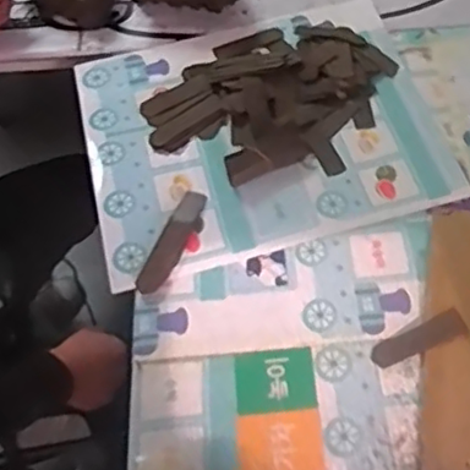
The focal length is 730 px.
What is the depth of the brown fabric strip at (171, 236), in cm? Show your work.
Endpoints: (204, 195), (139, 292)
Actual span ≈ 13.8 cm
Apparent span = sqrt((204 - 139)^2 + (292 - 195)^2) = 117 px
Depth = focal length * actual span / apparent span = 730 * 13.8 / 117 = 86.1 cm
